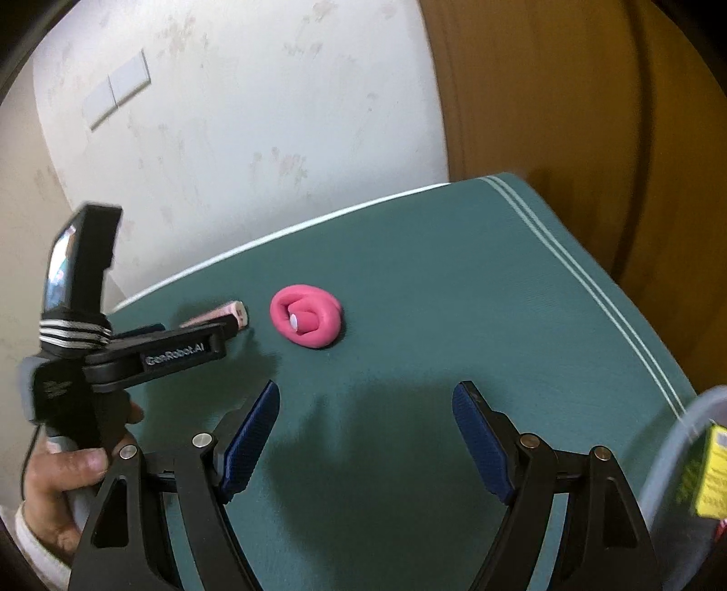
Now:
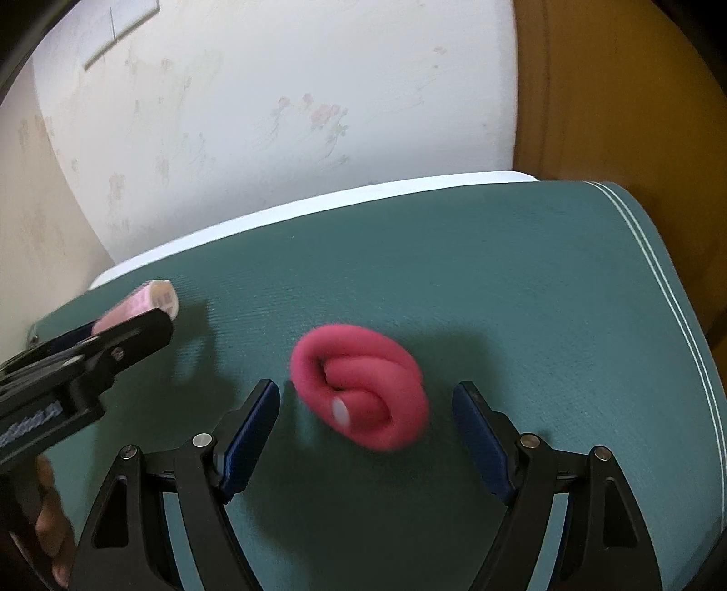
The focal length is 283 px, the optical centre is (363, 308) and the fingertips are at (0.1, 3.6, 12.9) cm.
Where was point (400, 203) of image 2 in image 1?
[350, 217]
